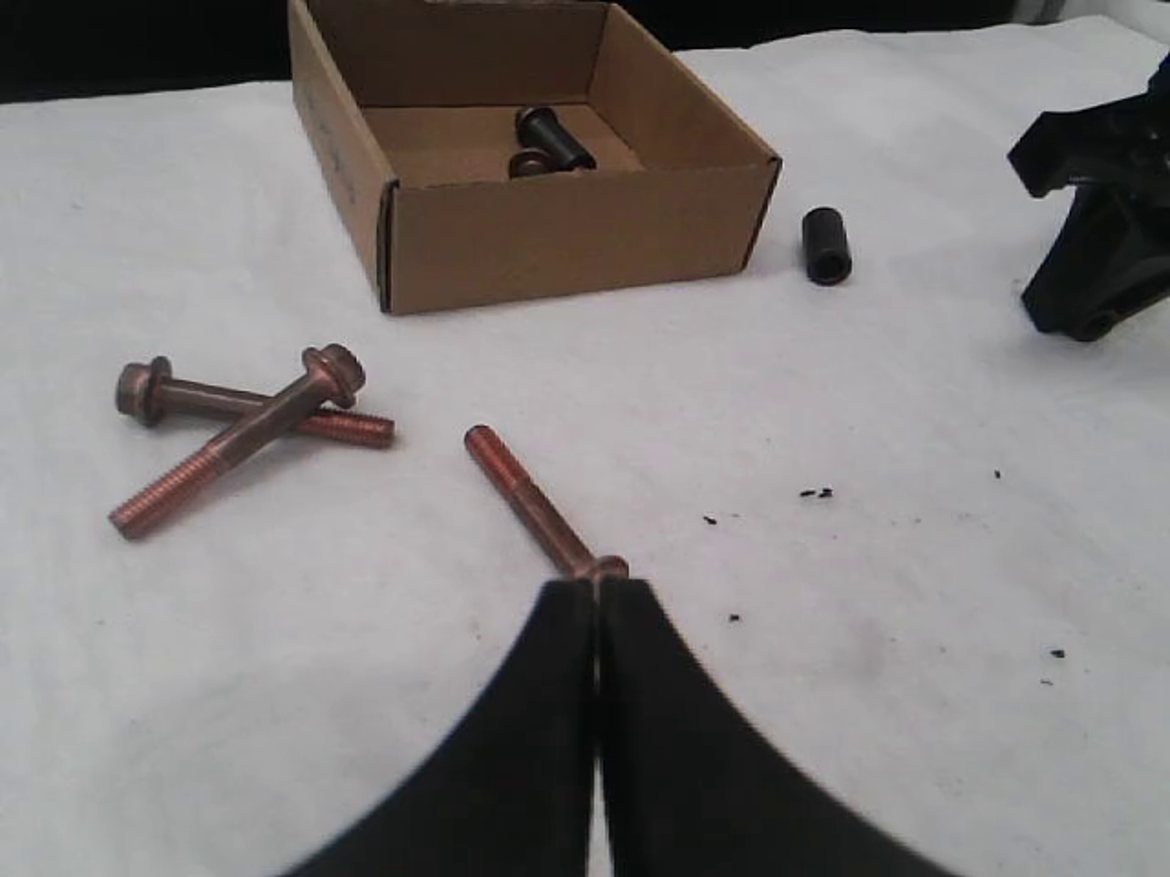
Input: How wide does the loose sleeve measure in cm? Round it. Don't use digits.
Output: two centimetres
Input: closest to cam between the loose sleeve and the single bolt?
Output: the single bolt
